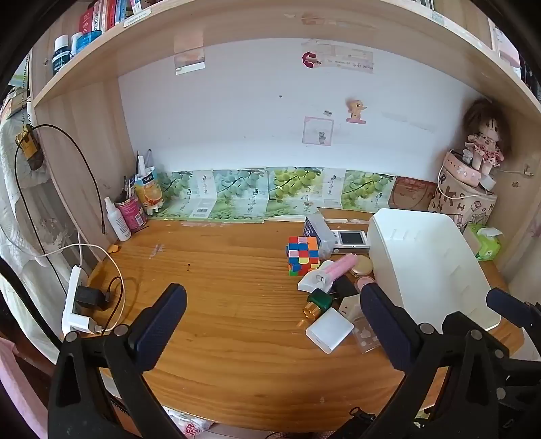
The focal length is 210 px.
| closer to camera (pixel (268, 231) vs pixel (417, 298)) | pixel (417, 298) |
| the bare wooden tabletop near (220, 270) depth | 43 centimeters |
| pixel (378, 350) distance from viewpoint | 28 centimeters |
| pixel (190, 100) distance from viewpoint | 45 centimeters |
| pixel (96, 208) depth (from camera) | 42 centimeters |
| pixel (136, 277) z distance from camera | 41 centimeters |
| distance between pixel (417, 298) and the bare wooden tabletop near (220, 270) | 43 centimeters |
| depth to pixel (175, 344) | 30 centimeters |
